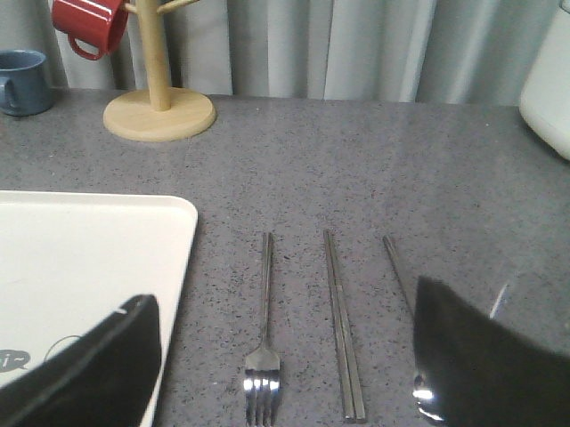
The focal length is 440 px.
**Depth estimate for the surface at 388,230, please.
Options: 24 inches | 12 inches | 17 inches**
17 inches

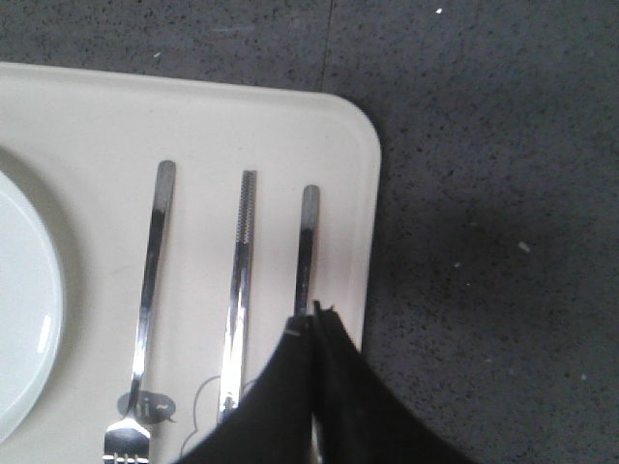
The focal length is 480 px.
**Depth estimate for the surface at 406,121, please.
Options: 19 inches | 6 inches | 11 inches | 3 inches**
11 inches

